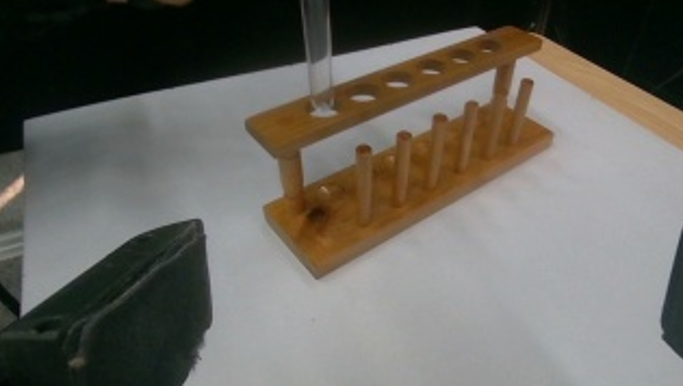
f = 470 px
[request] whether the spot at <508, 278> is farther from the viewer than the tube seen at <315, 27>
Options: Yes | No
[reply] Yes
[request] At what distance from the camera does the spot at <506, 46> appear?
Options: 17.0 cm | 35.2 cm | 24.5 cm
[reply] 35.2 cm
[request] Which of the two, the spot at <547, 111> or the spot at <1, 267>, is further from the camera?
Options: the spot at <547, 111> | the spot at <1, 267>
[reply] the spot at <1, 267>
